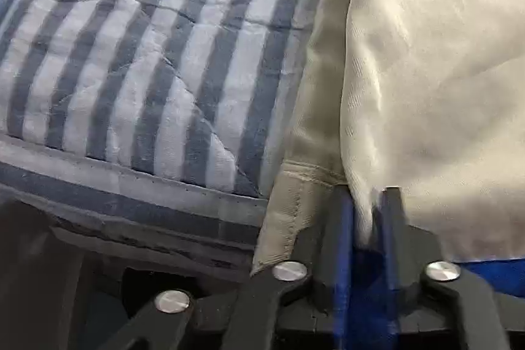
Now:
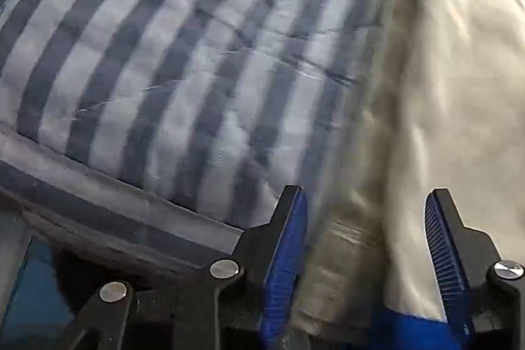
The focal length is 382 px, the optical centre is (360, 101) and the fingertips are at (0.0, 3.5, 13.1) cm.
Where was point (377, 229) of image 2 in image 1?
[335, 164]
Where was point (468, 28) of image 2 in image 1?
out of view
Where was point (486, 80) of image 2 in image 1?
out of view
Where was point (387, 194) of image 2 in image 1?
[341, 123]
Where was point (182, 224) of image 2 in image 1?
[146, 189]
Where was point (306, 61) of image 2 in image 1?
[248, 20]
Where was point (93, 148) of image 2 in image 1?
[65, 135]
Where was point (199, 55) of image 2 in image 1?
[148, 39]
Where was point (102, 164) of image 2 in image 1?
[73, 146]
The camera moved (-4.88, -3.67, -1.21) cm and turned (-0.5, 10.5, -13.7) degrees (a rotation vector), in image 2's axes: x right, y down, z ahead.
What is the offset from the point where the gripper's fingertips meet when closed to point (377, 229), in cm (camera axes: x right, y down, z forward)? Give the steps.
Match in image 1: (335, 164)
Lens distortion: small
Without the rotation = (335, 164) rotated by (0.5, -10.5, 13.7) degrees = (249, 146)
Disparity in x = 249 - 377 = -128 px
Pixels from centre = 249 - 360 = -111 px
Depth = (focal length * move right - pixels from centre * move ahead) / disparity = (382 * (-4.88) - (-111) * (-1.21)) / (-128) = (-1864.16 - 134.31) / (-128) = -1998.47 / (-128) = 15.6 cm
Right of the camera: about 0.7 cm
Down from the camera: about 5.4 cm
From the fingertips = (right, down, depth) - fingertips = (0.7, 5.4, 15.6) - (0.0, 3.5, 13.1) = (0.7, 1.9, 2.5) cm
Between the fingers? no
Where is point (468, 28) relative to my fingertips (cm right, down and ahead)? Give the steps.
Match in image 1: out of view, so can't triangulate
Depth by eye: about 24.0 cm
Right of the camera: about 7.1 cm
Down from the camera: about -4.8 cm
From the fingertips = (right, down, depth) - fingertips = (7.1, -4.8, 24.0) - (0.0, 3.5, 13.1) = (7.1, -8.3, 10.9) cm
Between the fingers? no
